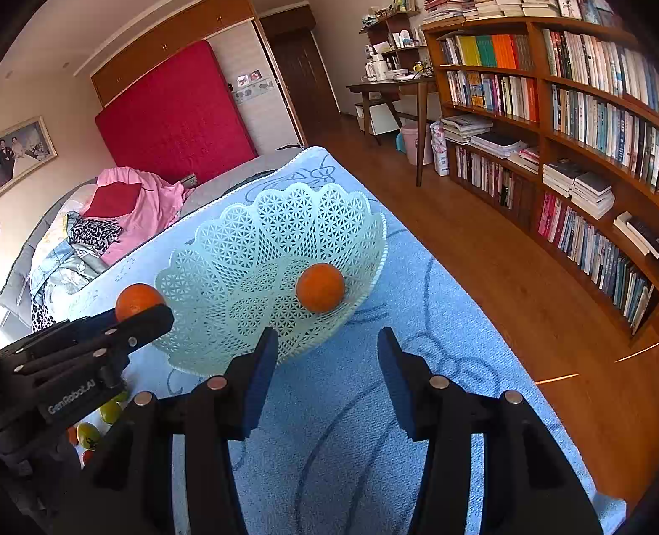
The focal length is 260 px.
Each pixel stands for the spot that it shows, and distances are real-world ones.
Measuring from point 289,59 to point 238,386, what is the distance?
566.6 cm

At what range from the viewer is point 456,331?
0.162 m

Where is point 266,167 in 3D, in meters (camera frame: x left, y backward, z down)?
(0.458, -1.764, -0.740)

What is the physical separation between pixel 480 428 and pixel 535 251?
135.1 cm

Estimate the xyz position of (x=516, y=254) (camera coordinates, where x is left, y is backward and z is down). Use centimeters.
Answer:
(-91.1, -101.7, -6.7)

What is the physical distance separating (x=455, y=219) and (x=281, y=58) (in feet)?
15.834

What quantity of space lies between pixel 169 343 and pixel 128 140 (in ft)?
11.626

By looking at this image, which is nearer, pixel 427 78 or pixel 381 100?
pixel 427 78

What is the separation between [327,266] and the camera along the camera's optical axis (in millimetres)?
196

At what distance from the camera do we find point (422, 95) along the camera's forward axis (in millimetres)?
1280

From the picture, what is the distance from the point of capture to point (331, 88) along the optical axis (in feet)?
14.454

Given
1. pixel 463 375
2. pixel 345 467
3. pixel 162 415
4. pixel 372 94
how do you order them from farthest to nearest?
pixel 372 94 → pixel 463 375 → pixel 345 467 → pixel 162 415

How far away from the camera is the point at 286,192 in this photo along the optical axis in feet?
0.899

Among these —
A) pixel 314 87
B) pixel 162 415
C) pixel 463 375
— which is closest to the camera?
pixel 162 415

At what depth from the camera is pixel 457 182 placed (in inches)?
62.78

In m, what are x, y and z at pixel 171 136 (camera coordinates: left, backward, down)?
(1.860, -2.349, -1.553)

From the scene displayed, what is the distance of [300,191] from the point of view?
0.269m

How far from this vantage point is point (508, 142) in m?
1.051

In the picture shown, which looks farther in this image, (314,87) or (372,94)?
(314,87)

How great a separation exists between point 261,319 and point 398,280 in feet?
0.401

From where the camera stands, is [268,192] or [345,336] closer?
[345,336]

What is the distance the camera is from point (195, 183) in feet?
8.826

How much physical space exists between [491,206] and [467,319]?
150.1 centimetres
